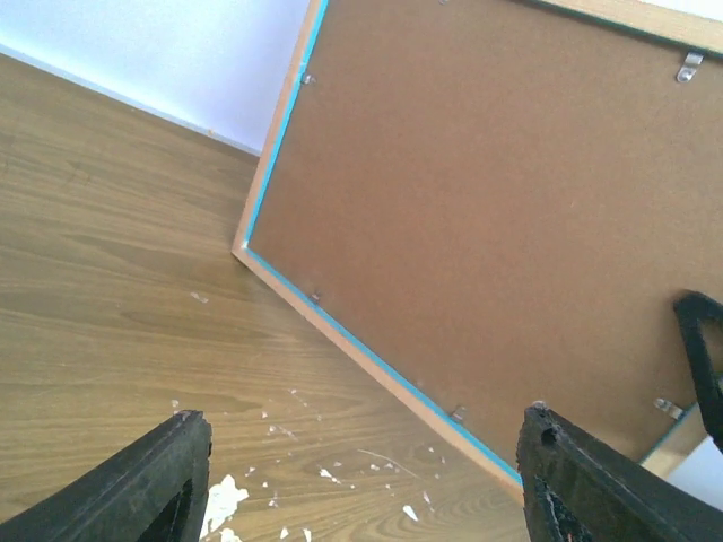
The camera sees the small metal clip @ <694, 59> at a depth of 25.8cm.
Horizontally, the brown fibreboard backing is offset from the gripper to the right.
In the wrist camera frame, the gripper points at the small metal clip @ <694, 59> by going up.
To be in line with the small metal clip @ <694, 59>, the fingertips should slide 19.6cm to the right.
